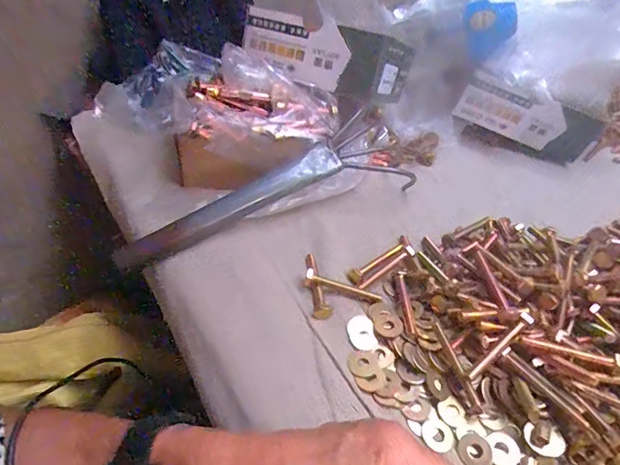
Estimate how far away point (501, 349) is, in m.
0.286
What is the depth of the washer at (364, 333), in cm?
31.7
